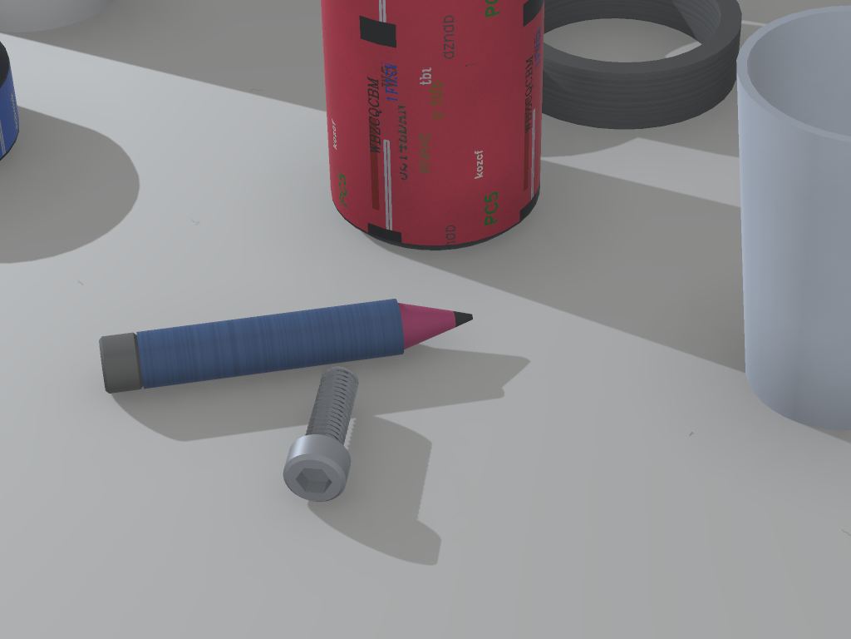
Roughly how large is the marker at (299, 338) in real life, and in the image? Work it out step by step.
Actual size ≈ 11.8 cm
Edge pixels: (101, 365), (472, 316)
Size in pixels = √((472 - 101)² + (365 - 316)²) = 374 px
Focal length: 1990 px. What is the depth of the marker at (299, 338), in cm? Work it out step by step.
Distance from the camera = focal length · actual size / size in pixels = 1990 · 11.8 / 374 = 62.8 cm
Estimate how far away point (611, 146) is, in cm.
73.3
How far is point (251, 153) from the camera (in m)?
0.73
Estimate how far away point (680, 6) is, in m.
0.79
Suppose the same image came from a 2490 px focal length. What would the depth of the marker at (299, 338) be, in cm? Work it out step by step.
Distance from the camera = focal length · actual size / size in pixels = 2490 · 11.8 / 374 = 78.6 cm
